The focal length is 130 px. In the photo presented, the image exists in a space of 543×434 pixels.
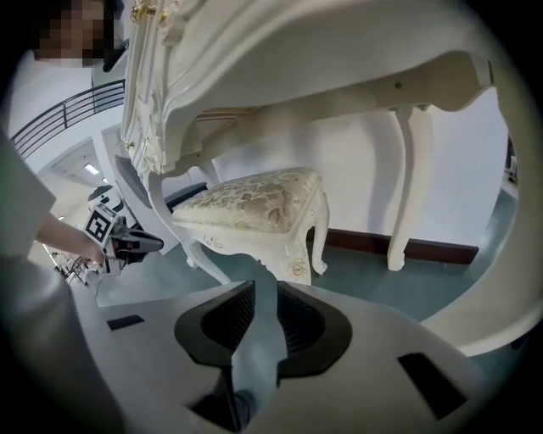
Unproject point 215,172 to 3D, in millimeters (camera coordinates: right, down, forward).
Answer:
(-325, -275, 742)

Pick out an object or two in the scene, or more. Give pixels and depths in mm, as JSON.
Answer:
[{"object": "stool", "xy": [254, 199], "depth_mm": 182}]

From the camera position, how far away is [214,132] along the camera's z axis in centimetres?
46.5

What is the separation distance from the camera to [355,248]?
509mm

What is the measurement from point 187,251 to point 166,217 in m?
0.350

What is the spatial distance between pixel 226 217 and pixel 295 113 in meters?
0.347

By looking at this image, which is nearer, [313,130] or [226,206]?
[226,206]

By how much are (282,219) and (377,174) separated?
410mm

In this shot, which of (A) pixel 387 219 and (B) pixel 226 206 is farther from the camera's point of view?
(A) pixel 387 219

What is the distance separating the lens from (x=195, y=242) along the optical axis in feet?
1.135

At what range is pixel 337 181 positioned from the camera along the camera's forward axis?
436 mm

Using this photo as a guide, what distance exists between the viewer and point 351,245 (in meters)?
0.517

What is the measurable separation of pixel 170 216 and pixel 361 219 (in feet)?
2.928

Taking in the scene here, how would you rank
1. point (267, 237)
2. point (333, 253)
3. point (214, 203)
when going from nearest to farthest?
1. point (267, 237)
2. point (214, 203)
3. point (333, 253)

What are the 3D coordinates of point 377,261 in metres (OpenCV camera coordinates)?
(0.460, 0.189, 0.427)

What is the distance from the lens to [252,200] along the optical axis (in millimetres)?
182

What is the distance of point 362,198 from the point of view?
0.409 meters

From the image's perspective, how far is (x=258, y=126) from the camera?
378 millimetres
